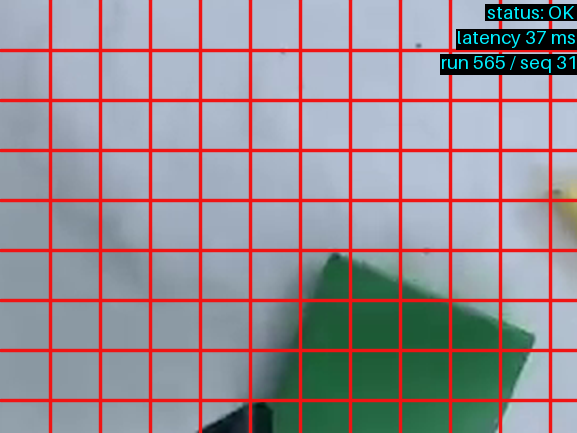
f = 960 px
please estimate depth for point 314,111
16.0 centimetres.

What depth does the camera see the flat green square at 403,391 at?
15.4 centimetres.

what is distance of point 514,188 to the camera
15.8 centimetres.

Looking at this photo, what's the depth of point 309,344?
15.5 centimetres.

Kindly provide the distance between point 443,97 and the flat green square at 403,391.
4.9 centimetres.

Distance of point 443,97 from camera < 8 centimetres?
No.

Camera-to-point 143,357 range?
15.9 centimetres.

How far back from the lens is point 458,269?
15.7 centimetres.

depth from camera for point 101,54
16.2 centimetres.

